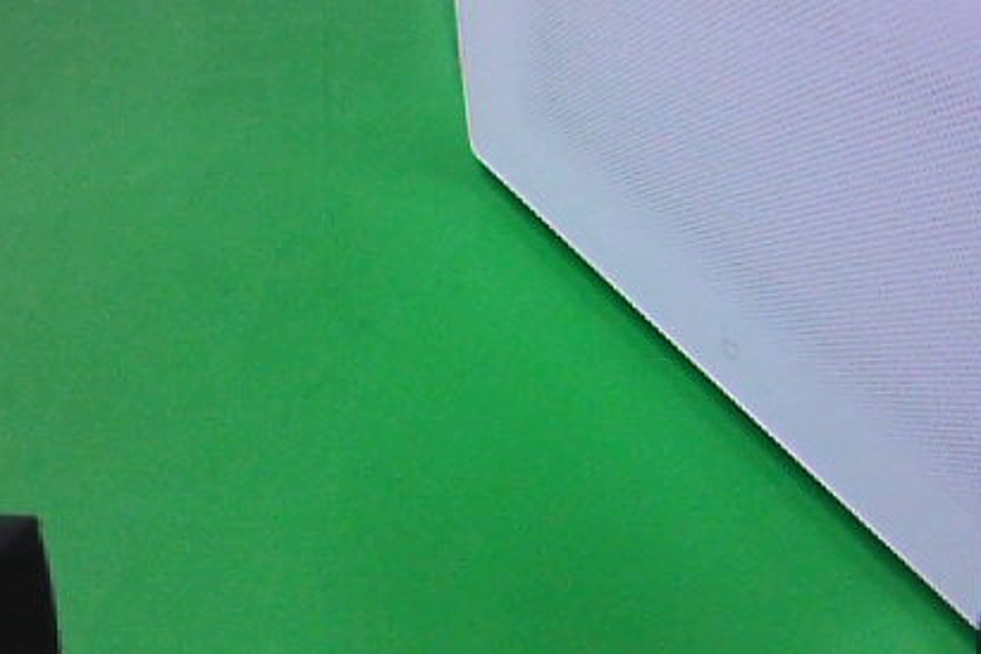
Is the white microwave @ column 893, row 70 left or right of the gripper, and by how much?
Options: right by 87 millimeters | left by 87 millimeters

right by 87 millimeters

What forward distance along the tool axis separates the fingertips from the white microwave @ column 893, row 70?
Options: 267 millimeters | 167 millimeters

167 millimeters

